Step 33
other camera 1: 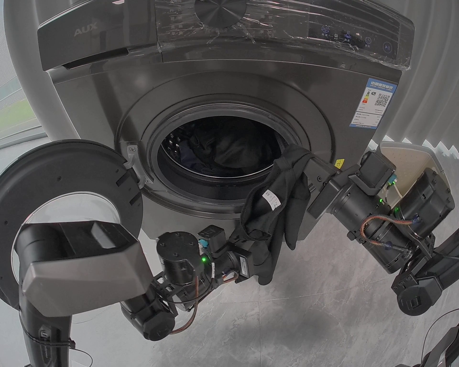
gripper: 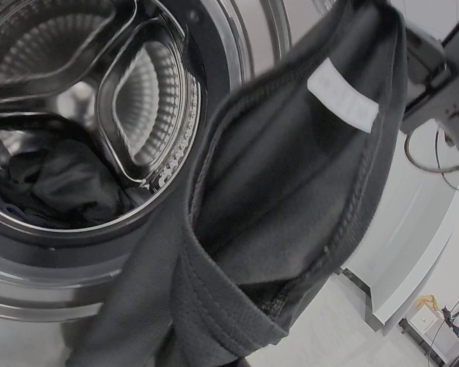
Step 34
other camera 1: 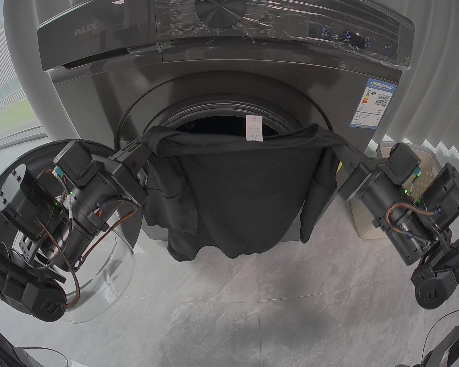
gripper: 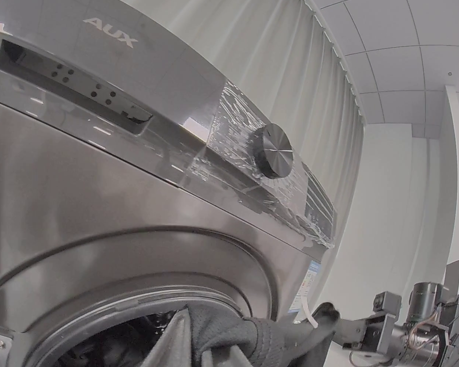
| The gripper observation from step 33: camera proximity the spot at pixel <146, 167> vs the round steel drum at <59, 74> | The round steel drum at <59, 74> |
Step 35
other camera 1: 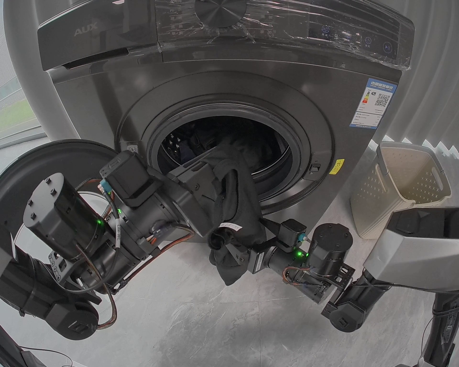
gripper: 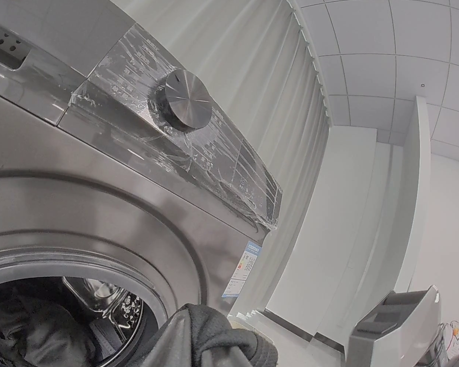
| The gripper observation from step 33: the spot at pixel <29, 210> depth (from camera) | 173 mm |
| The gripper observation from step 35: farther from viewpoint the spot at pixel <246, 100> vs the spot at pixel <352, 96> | The spot at pixel <352, 96> |
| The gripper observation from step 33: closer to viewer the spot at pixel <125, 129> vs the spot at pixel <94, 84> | The spot at pixel <94, 84> |
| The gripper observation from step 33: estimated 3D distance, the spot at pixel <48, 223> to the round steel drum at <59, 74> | 274 mm |
